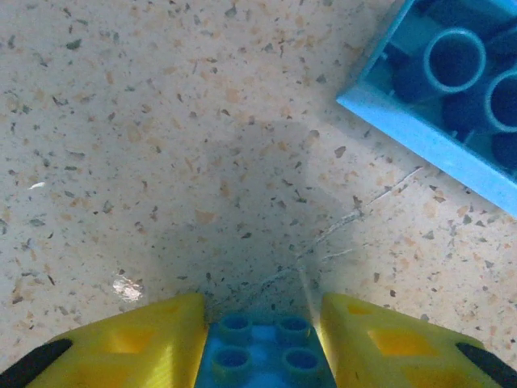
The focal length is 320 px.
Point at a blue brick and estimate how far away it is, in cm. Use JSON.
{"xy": [246, 355], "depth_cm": 7.3}
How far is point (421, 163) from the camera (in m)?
0.090
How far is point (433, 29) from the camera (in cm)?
7.8
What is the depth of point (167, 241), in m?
0.091
